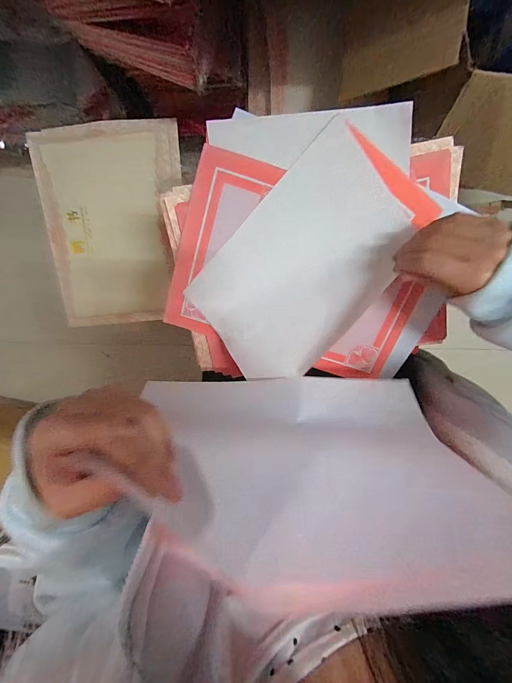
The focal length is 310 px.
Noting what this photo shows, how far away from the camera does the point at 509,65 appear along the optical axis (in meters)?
0.39

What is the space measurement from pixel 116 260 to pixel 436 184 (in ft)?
1.72

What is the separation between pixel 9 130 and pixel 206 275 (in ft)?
1.91

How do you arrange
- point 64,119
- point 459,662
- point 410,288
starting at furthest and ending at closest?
point 64,119, point 410,288, point 459,662

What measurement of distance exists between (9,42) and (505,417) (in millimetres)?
900

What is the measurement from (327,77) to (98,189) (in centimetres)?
44.0

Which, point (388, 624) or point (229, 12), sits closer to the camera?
point (388, 624)

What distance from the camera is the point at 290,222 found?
338 mm

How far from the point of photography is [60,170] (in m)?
0.55

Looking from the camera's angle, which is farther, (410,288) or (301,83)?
(301,83)

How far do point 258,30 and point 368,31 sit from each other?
0.591ft

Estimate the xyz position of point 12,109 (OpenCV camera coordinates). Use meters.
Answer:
(-0.452, -0.432, 0.583)

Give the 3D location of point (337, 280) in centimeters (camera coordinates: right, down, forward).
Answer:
(8.9, -6.7, 34.4)

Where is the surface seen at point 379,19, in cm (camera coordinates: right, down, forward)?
(17.8, -46.3, 45.2)

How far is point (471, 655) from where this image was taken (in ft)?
0.48

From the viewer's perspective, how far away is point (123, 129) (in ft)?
1.78

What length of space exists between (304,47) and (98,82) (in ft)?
1.24

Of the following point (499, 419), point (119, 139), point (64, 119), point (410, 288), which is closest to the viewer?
point (499, 419)

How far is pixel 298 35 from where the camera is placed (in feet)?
1.67

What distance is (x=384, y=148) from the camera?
0.31 m

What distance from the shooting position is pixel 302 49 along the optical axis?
519 mm

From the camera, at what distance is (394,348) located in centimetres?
38.5
